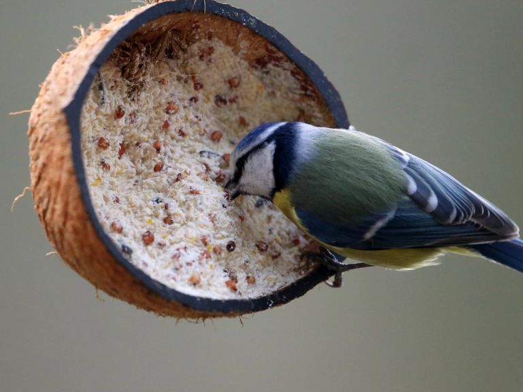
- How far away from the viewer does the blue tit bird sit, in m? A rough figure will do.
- 0.32 m
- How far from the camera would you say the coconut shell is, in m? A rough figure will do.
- 0.26 m
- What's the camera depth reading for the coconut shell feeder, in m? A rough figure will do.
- 0.32 m
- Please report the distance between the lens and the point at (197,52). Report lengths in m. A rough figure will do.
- 0.33 m
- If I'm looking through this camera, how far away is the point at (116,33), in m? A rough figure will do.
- 0.28 m
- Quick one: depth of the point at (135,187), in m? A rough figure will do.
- 0.31 m
